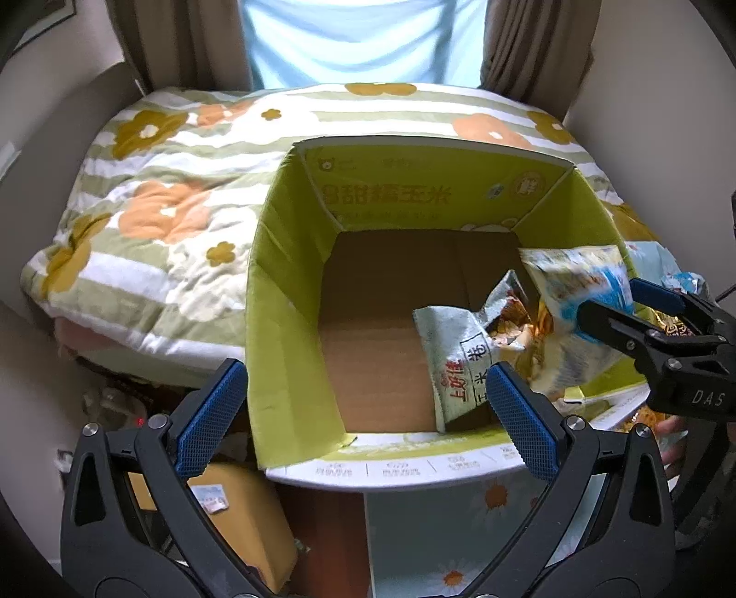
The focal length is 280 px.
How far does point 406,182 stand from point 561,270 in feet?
0.550

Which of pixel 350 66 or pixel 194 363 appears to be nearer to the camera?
pixel 194 363

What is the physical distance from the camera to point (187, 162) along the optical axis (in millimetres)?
635

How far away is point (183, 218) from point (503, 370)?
0.696m

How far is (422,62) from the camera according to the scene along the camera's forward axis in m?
1.035

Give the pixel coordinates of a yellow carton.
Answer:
(249, 519)

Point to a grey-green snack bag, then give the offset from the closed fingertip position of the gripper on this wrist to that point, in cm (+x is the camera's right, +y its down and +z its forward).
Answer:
(454, 359), offset (6.3, 1.8, 5.7)

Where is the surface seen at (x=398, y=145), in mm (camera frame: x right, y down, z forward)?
(28, -121, 225)

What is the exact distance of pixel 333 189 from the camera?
0.871ft

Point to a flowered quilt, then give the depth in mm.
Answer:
(160, 206), 539 mm

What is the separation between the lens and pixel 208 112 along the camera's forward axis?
2.557 ft

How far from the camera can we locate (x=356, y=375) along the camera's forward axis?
24.4 centimetres

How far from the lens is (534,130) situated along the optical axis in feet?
2.693

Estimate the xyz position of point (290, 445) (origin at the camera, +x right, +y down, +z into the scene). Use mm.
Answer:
(-41, 88, 132)

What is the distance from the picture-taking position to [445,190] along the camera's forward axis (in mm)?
271

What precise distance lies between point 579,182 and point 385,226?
230mm

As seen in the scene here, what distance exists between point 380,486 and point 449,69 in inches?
61.13

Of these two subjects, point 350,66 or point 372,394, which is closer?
point 372,394

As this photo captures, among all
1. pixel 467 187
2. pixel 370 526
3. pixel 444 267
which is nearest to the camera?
pixel 370 526

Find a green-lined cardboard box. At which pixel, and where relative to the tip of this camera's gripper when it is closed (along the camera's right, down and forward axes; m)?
(285, 284), offset (-0.060, -0.035, 0.079)

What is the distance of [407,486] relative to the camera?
108 millimetres
